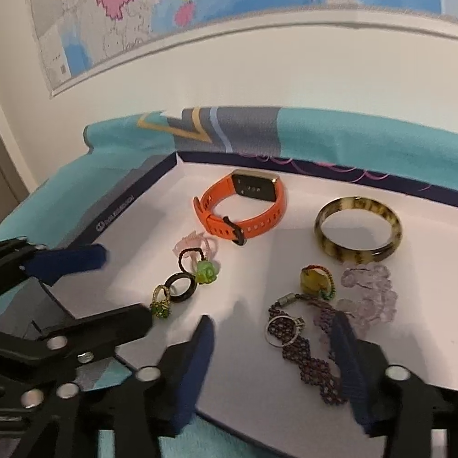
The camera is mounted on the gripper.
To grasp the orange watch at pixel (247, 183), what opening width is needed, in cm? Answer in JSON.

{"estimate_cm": 6.7}

